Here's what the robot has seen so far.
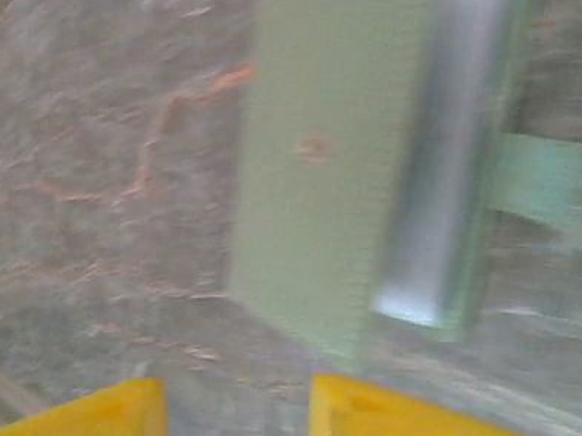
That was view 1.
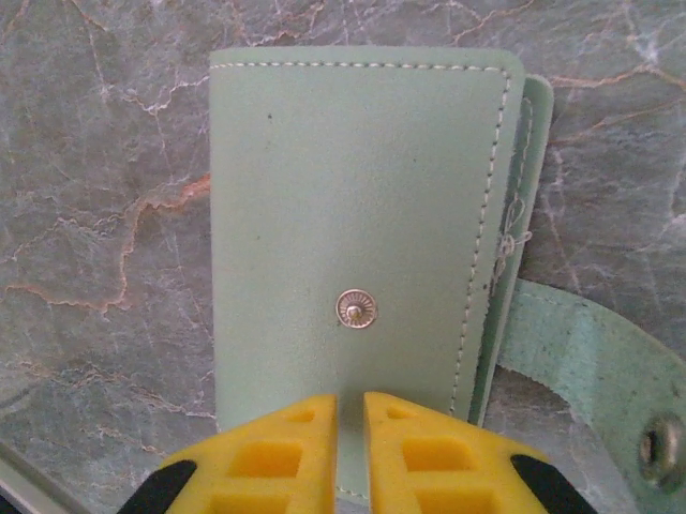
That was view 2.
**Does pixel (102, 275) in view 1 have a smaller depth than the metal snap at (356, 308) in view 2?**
No.

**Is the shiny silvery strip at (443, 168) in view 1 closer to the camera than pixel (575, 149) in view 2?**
No.

